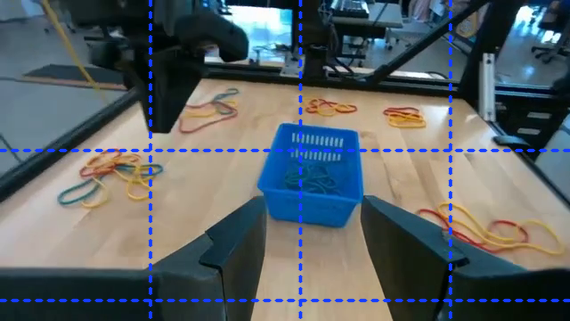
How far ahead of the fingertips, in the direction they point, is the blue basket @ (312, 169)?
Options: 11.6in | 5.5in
11.6in
